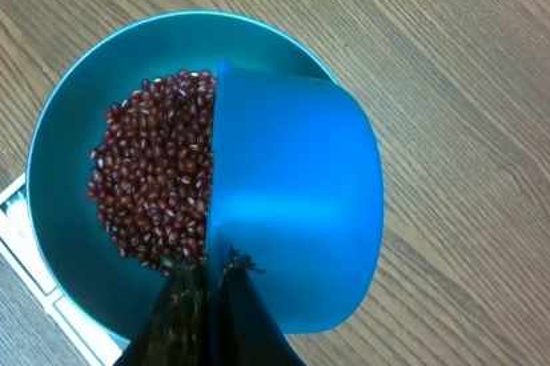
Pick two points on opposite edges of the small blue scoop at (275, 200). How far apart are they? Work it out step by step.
Actual size ≈ 4.1 cm
Edge pixels: (212, 196), (383, 207)
Size in the image = √((383 − 212)² + (207 − 196)²) = 171 px
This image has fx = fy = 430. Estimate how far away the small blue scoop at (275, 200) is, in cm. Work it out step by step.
Distance from the camera = focal length × actual size / size in the image = 430 × 4.1 / 171 = 10.3 cm
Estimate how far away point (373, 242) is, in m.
0.100
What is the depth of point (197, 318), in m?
0.066
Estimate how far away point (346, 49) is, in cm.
31.9
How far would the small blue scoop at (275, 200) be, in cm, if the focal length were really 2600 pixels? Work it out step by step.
Distance from the camera = focal length × actual size / size in the image = 2600 × 4.1 / 171 = 62.3 cm
